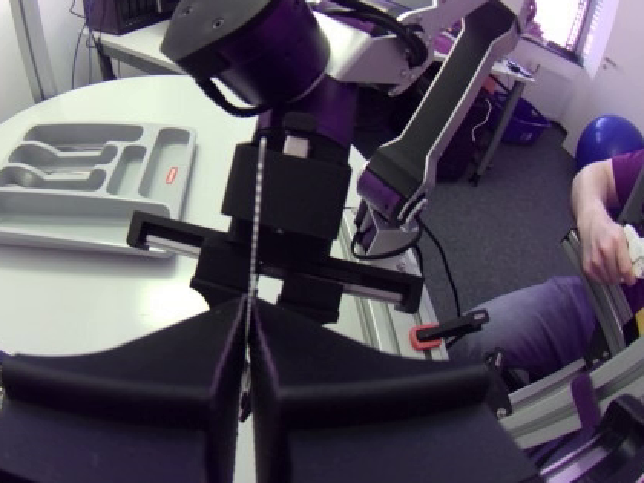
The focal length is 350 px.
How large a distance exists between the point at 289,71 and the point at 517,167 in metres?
2.570

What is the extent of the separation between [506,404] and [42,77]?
114.2 centimetres

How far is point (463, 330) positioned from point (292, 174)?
35.8 cm

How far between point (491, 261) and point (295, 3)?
67.08 inches

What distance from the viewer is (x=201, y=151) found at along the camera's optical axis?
590 millimetres

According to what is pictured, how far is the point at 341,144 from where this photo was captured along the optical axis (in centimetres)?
17.7

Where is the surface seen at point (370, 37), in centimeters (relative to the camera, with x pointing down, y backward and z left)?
(-10.3, -15.6, -3.0)

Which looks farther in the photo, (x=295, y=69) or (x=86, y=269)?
(x=86, y=269)

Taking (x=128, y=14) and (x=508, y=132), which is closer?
(x=128, y=14)

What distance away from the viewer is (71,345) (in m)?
0.326

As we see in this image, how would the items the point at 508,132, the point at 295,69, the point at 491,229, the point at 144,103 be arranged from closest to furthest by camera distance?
the point at 295,69 < the point at 144,103 < the point at 491,229 < the point at 508,132

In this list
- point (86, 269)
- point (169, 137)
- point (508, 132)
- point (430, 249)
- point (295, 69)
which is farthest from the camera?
point (508, 132)

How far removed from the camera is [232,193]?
0.117 meters

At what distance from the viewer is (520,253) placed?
166.3cm

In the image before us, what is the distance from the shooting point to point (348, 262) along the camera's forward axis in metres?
0.178

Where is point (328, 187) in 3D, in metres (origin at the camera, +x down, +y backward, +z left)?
(-0.018, -0.116, -0.003)

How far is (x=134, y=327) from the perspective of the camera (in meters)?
0.366

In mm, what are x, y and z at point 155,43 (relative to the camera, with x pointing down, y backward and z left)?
(-656, -912, 520)

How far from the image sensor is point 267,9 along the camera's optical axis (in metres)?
0.108

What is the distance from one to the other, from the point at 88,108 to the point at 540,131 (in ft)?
9.833

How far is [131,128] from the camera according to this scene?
537 mm

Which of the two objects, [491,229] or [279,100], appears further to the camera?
[491,229]

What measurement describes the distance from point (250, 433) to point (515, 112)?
300.2 centimetres
